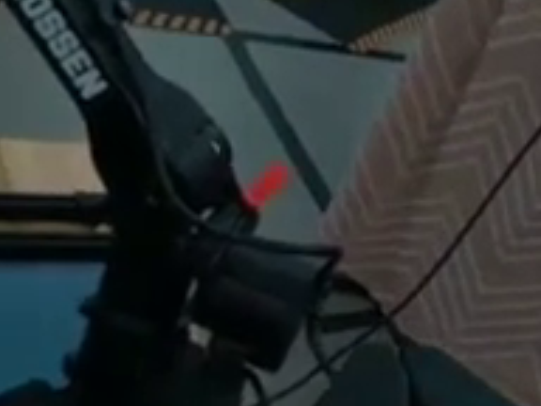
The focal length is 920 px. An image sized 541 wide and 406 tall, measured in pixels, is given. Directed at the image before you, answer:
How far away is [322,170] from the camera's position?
8.960 feet

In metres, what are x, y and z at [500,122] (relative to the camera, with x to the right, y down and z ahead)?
(0.468, -0.163, 1.854)

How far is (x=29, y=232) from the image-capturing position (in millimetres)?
858

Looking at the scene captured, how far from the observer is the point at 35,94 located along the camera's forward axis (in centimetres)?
251.9

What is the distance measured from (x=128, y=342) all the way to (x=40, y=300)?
247mm

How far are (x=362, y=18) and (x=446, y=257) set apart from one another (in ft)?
5.999

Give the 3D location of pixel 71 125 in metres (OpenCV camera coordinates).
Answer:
(-0.521, -0.203, 2.469)

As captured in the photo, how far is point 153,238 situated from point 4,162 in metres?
0.422

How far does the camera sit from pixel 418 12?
12.760 ft

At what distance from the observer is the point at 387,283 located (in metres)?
2.162

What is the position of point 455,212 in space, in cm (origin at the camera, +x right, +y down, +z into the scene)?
(40.3, 2.2, 198.7)

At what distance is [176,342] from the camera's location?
1.933ft

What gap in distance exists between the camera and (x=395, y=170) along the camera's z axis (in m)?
2.049

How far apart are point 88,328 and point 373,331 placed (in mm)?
1668

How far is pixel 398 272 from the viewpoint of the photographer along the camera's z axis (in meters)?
2.135

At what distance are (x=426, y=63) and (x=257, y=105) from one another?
1026mm

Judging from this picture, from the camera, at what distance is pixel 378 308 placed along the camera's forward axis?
2.198m

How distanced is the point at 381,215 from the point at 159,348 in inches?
61.47
